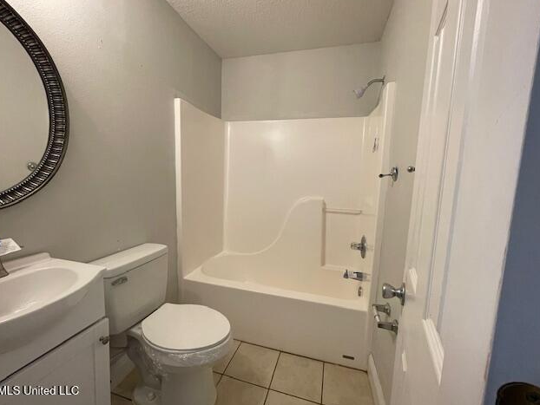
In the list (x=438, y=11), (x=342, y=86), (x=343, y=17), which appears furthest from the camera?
(x=342, y=86)

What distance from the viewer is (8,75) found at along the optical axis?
81 centimetres

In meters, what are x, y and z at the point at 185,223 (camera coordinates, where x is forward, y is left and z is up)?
(1.71, 0.64, -0.16)

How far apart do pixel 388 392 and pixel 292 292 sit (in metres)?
0.69

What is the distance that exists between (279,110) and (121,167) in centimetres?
145

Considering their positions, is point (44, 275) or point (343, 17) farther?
point (343, 17)

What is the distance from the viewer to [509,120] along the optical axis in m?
0.22

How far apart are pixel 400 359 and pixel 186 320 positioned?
100 centimetres

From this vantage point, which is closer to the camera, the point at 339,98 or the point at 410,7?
the point at 410,7

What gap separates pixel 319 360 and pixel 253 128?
1.95 m

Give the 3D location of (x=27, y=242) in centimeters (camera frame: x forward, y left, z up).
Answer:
(88, 94, -16)

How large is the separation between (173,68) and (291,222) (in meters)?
1.52

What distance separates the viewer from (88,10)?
1.04 metres

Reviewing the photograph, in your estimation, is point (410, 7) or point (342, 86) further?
point (342, 86)

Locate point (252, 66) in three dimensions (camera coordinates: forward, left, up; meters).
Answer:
(2.15, 0.17, 1.29)

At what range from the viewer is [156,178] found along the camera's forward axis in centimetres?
148

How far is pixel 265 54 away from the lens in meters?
2.09

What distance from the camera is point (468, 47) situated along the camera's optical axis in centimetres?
36

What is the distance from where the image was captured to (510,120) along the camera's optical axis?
0.21 metres

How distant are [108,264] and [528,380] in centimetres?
133

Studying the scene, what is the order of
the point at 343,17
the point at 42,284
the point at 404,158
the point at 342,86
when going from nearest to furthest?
1. the point at 42,284
2. the point at 404,158
3. the point at 343,17
4. the point at 342,86

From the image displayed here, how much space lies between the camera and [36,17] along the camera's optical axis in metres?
0.87

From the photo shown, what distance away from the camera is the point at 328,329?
4.80ft
